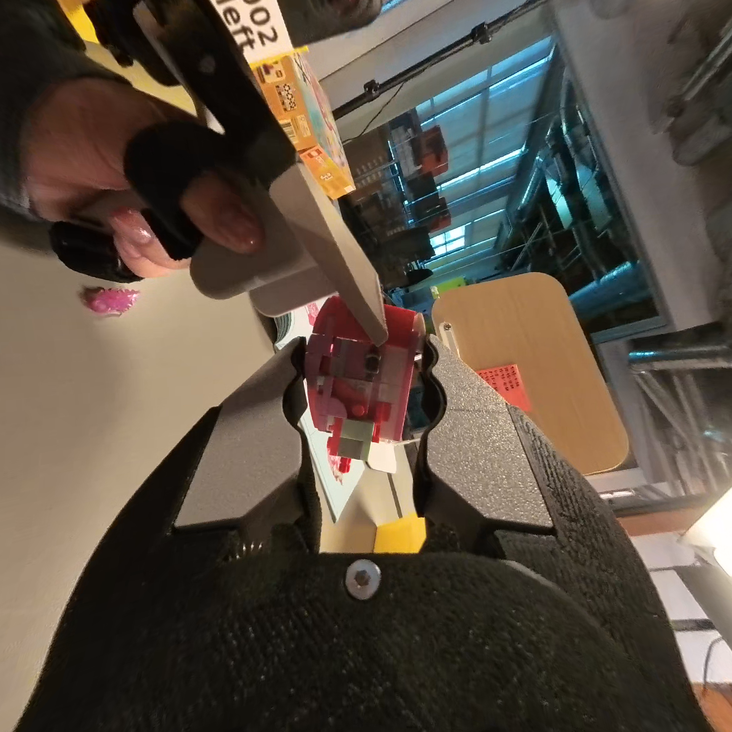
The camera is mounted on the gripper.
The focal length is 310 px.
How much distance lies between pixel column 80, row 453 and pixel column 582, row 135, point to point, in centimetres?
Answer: 450.3
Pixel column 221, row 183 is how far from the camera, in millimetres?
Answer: 104
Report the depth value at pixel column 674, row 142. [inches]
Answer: 92.0
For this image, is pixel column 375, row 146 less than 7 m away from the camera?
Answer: yes
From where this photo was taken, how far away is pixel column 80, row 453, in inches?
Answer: 5.4
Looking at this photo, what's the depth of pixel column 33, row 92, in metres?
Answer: 0.103
